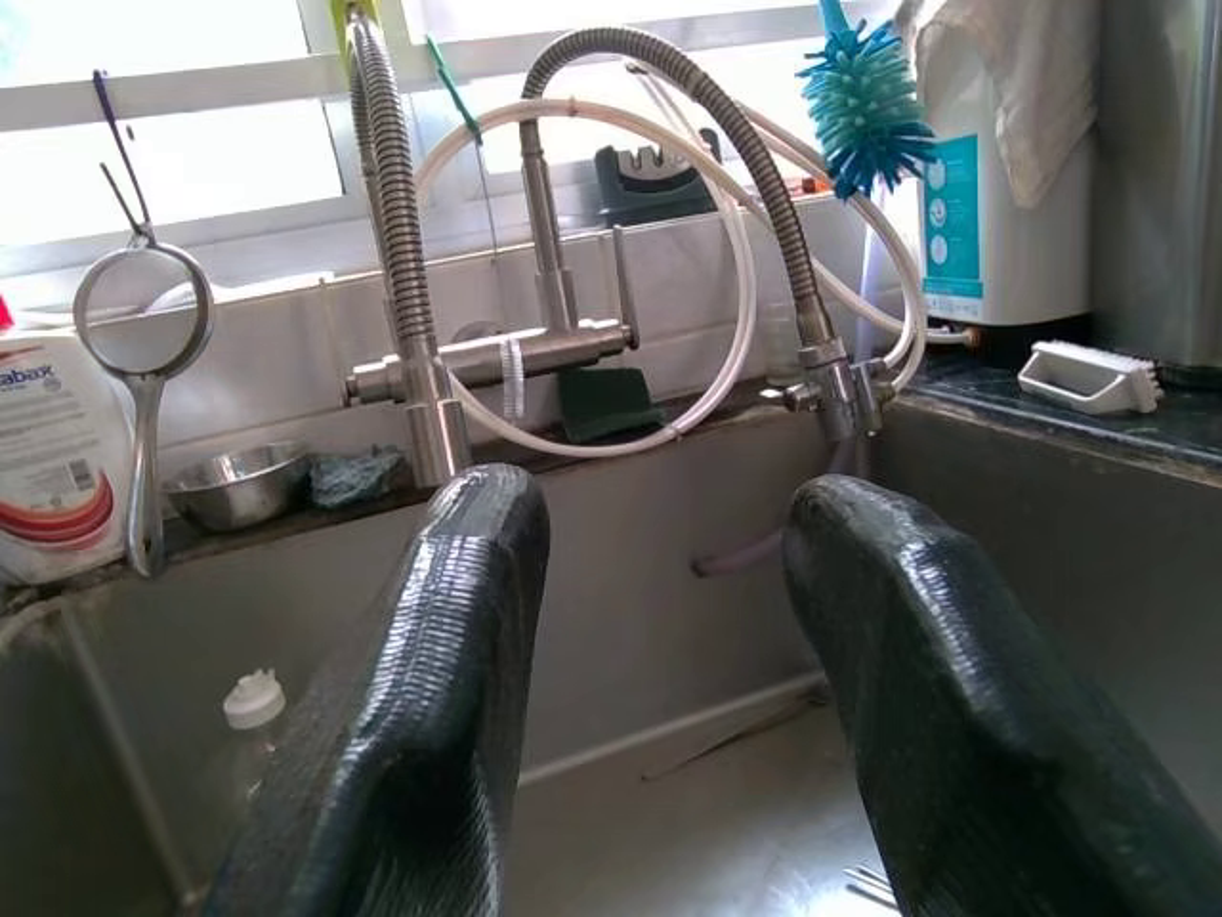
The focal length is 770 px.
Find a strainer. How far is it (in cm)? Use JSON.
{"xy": [140, 325], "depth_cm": 45.5}
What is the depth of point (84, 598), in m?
0.435
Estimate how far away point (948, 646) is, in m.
0.063
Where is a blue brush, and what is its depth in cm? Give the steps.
Location: (863, 106)
Endpoints: (809, 111), (910, 78)
Size in pixels = √((910 - 809)² + (111 - 78)²) = 106 px
Real size ≈ 5.4 cm
Depth = focal length · real size / size in pixels = 770 · 5.4 / 106 = 39.2 cm
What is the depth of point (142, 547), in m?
0.442
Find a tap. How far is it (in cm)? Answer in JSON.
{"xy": [401, 289], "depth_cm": 30.0}
